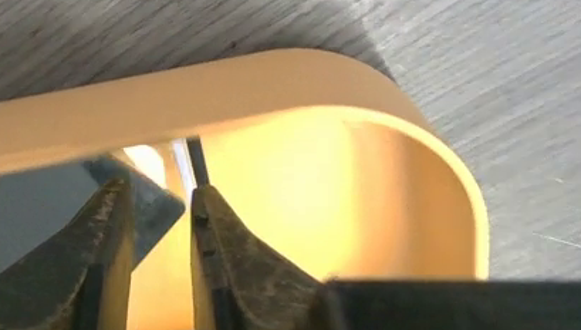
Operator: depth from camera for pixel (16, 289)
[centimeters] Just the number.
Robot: 8
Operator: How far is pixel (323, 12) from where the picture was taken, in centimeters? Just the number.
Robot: 16
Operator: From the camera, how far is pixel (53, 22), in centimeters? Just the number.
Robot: 15
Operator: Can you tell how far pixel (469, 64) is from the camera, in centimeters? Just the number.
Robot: 17
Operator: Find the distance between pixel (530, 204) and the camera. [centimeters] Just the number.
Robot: 20
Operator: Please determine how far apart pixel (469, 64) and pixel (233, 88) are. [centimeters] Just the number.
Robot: 7
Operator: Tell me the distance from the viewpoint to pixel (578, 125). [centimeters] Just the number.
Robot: 18
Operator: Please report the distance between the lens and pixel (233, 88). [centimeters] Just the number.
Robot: 14
